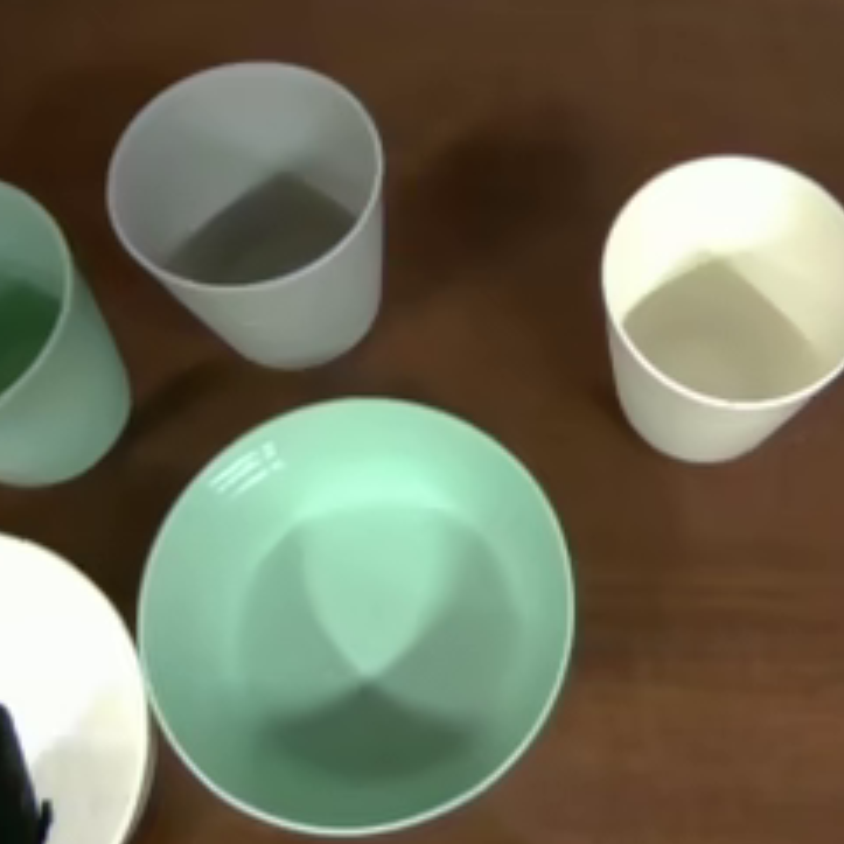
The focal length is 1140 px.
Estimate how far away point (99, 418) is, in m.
0.354
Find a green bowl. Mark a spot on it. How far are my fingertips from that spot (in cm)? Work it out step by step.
Where the fingertips would meet: pixel (577, 764), depth ≈ 9.5 cm
Green bowl: pixel (358, 611), depth ≈ 35.8 cm
Ahead = object depth - fingertip depth = 35.8 - 9.5 = 26.3 cm
Right of the fingertips ≈ -7.1 cm
Down from the fingertips ≈ 4.5 cm
Distance = sqrt(ahead^2 + right^2 + down^2) = sqrt(26.3^2 + (-7.1)^2 + 4.5^2) = 27.6 cm
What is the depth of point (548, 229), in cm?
41.8
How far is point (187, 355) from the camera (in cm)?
39.3
